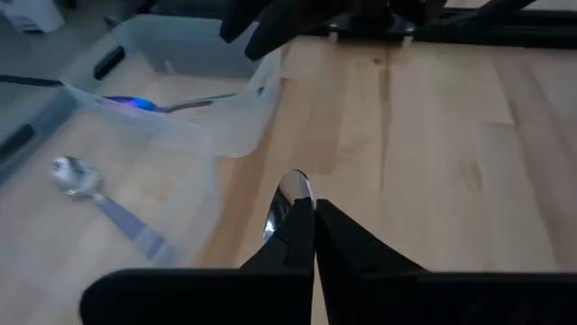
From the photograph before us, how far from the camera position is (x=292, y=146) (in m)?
0.316

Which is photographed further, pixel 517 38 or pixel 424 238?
pixel 517 38

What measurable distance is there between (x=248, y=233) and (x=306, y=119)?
6.00 inches

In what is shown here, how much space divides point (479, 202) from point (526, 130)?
122 millimetres

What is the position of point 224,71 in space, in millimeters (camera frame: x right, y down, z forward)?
(-86, -122, 383)

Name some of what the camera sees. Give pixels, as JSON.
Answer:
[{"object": "tray", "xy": [216, 135]}, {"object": "silver spoon", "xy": [290, 195]}]

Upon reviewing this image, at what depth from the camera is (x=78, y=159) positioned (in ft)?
0.957

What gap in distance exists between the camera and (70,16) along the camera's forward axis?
8.315 ft

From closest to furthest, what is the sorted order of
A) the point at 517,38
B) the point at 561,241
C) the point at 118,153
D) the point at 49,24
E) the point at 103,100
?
the point at 561,241 < the point at 103,100 < the point at 118,153 < the point at 517,38 < the point at 49,24

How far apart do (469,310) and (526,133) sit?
1.188 feet

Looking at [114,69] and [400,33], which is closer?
[114,69]

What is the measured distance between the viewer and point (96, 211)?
0.278m

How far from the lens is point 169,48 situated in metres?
0.371

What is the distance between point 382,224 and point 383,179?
0.161ft

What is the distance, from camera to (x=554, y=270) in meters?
0.221

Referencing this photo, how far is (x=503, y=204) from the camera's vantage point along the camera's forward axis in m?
0.259

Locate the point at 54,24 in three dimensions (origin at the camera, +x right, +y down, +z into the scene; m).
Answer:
(-1.938, -1.151, 2.373)

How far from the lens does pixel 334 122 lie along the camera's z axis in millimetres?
335
